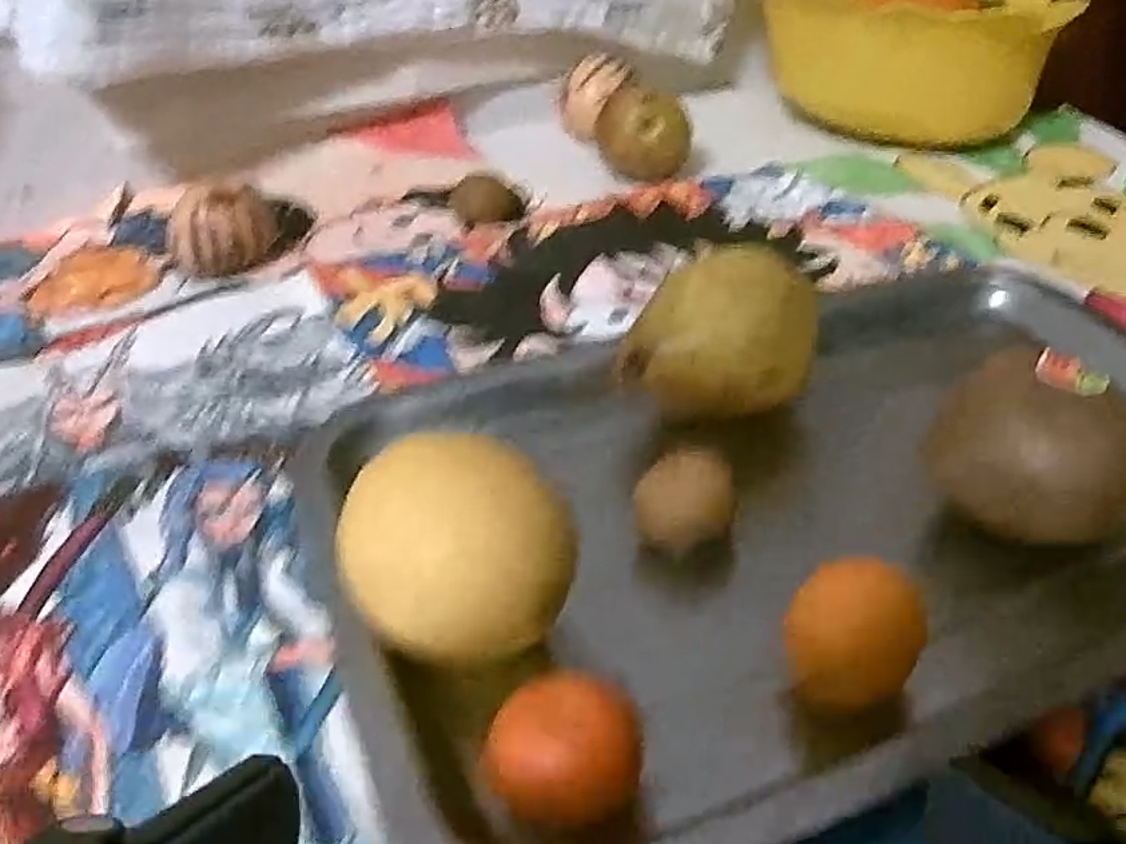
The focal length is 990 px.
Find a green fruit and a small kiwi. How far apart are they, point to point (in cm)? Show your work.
Green fruit: pixel (641, 131), depth ≈ 47.6 cm
Small kiwi: pixel (485, 198), depth ≈ 45.9 cm
Offset in the image plane ≈ 8.7 cm
Depth offset = 47.6 − 45.9 = 1.7 cm
Total distance = √(offset in the image plane² + depth offset²) = √(8.7² + 1.7²) = 8.9 cm
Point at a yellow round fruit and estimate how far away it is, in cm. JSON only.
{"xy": [454, 545], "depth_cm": 22.0}
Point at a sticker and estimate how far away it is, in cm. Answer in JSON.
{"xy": [1071, 374], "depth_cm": 25.4}
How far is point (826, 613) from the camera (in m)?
0.22
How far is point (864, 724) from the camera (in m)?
0.23
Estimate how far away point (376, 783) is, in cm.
20.4
